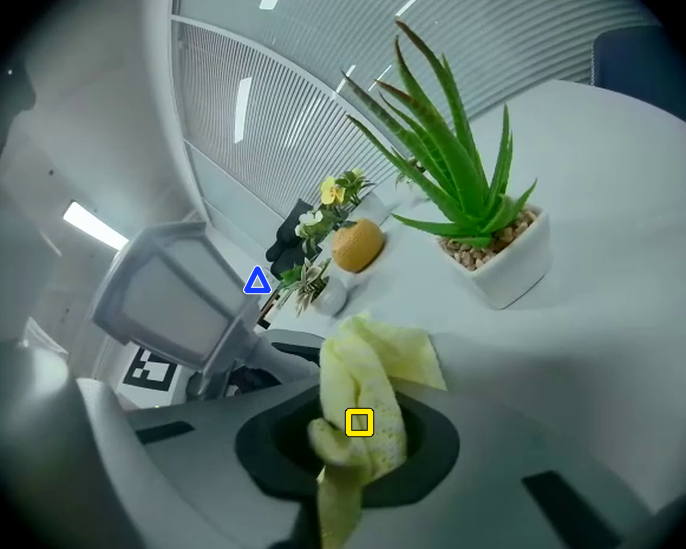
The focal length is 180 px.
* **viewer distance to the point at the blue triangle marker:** 170 cm
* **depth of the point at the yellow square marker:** 6 cm
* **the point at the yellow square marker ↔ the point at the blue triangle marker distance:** 185 cm
